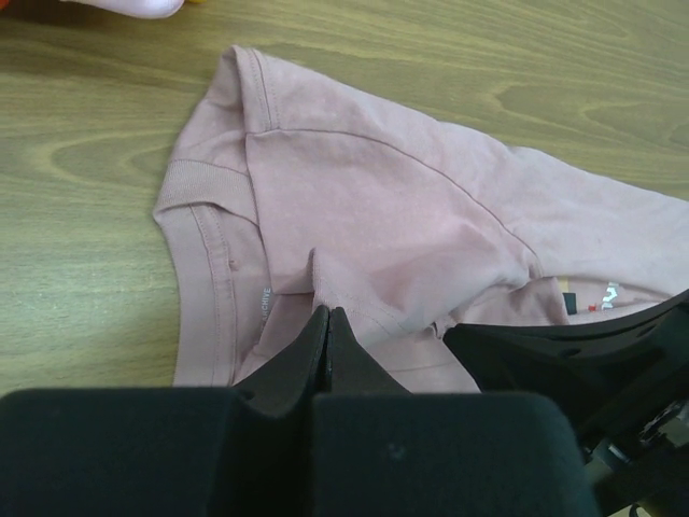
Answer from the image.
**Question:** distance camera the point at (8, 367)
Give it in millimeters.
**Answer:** Roughly 181mm

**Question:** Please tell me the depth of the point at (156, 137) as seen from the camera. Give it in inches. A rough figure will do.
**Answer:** Roughly 9in

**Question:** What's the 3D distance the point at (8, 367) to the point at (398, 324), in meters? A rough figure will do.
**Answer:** Roughly 0.17m

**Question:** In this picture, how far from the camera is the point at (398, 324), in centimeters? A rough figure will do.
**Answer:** Roughly 21cm

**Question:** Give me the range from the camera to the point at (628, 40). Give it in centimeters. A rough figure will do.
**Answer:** Roughly 42cm

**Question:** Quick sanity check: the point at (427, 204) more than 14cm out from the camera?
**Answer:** Yes

